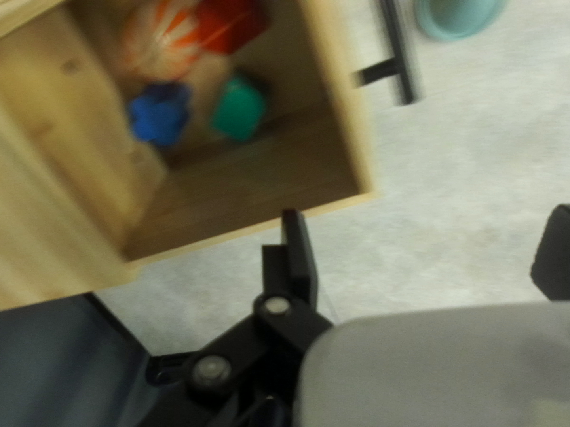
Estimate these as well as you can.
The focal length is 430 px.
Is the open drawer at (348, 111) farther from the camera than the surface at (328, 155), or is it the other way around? That's the surface at (328, 155).
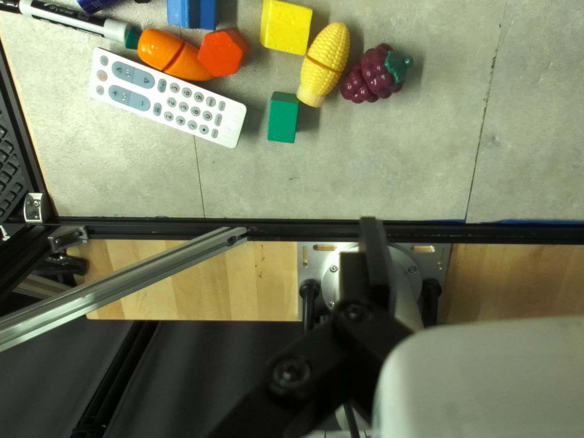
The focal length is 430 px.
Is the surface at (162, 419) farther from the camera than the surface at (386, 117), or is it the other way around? That's the surface at (162, 419).
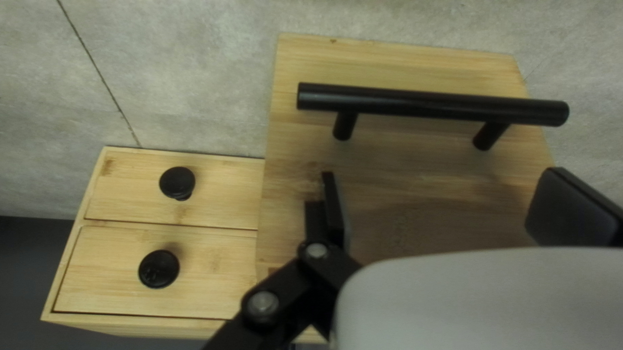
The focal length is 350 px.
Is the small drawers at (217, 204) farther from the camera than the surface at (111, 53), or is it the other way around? That's the small drawers at (217, 204).
